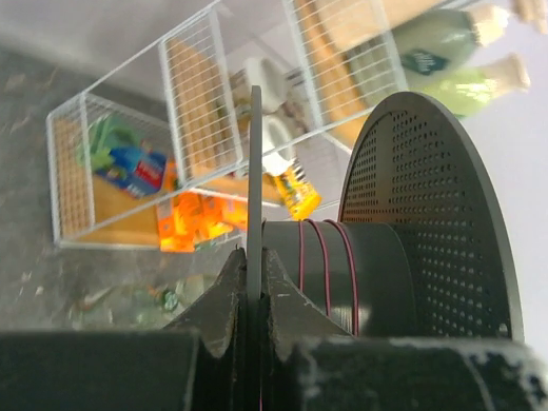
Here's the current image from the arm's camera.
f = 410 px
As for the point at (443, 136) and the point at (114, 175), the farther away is the point at (114, 175).
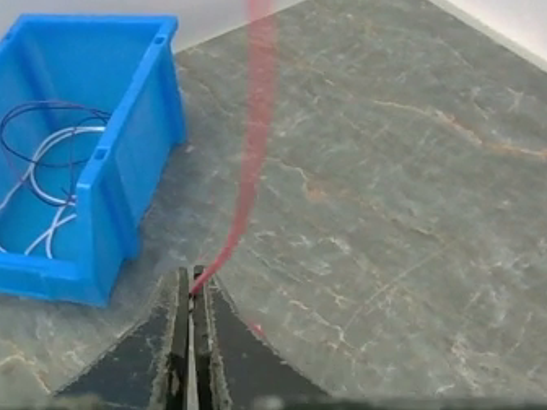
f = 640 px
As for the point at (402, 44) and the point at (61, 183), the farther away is the point at (402, 44).
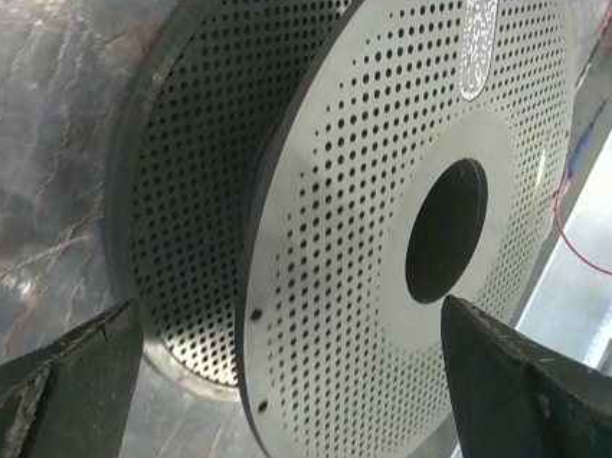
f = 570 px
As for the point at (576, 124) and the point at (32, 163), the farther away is the point at (576, 124).
